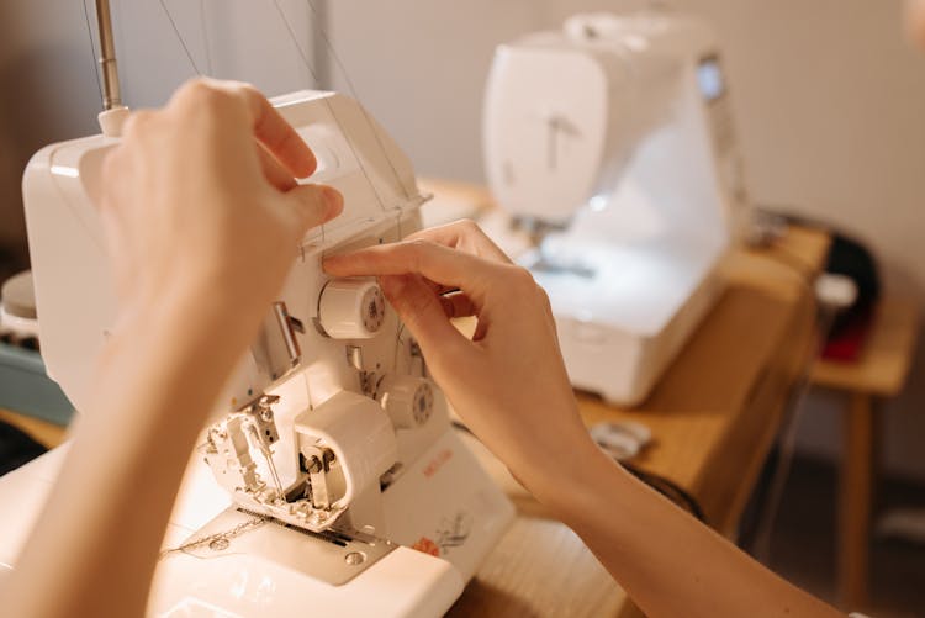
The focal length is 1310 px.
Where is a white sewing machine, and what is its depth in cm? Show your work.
Position in the image: (617, 186)
Edges: (602, 16), (639, 401)
Span in pixels = √((639 - 602)² + (401 - 16)²) = 387 px
True span ≈ 29.0 cm
Distance from the camera = focal length · true span / span in pixels = 1310 · 29.0 / 387 = 98.2 cm
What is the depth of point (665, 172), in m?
1.081
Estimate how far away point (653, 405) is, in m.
0.939
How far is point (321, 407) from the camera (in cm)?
62.8
